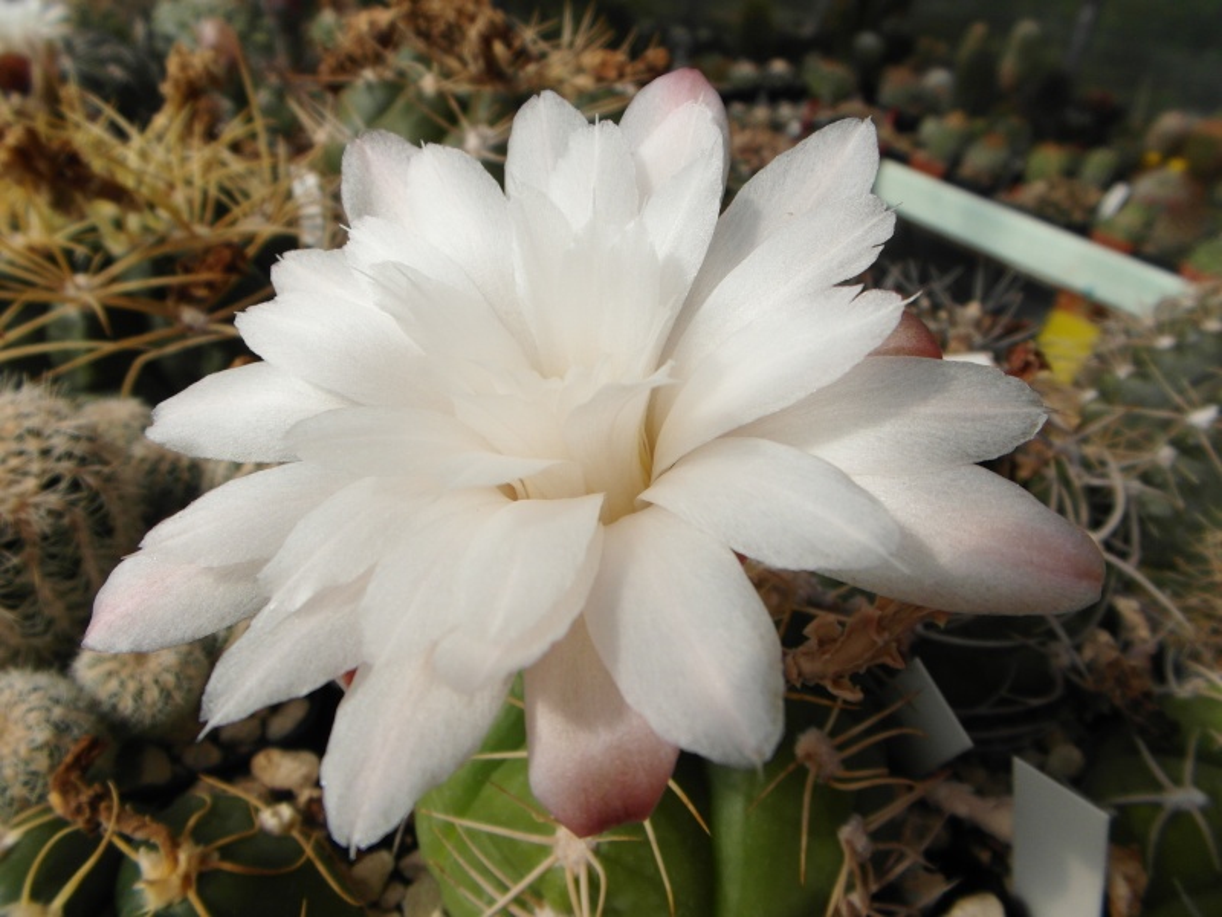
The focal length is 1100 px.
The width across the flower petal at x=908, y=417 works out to 8 mm.
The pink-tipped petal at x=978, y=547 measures 9 mm across.
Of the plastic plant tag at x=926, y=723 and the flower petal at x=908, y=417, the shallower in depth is the flower petal.
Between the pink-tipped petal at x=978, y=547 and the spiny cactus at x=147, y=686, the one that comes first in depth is the pink-tipped petal.
